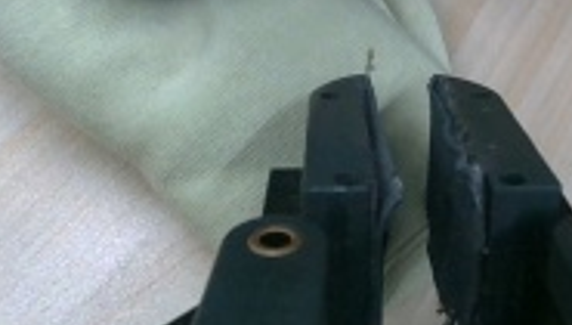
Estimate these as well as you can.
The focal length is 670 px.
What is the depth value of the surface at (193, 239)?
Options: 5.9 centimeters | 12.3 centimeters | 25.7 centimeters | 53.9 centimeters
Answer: 12.3 centimeters
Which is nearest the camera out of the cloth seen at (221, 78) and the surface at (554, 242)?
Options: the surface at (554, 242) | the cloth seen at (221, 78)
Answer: the surface at (554, 242)
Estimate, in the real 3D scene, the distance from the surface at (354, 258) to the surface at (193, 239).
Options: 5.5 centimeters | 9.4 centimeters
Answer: 5.5 centimeters
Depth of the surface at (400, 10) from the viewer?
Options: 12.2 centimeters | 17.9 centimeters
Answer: 12.2 centimeters
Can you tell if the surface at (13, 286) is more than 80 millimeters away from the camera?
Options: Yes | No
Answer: Yes
